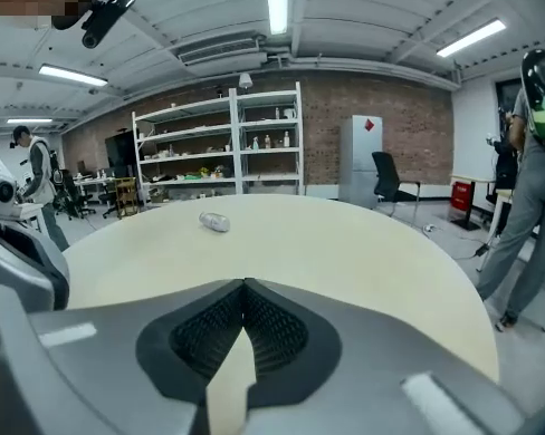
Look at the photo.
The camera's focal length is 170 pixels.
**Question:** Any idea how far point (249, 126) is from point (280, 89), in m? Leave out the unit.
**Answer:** 1.08

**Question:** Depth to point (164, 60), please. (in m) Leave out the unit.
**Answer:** 1.84

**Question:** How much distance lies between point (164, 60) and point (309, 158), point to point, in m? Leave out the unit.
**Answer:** 3.29

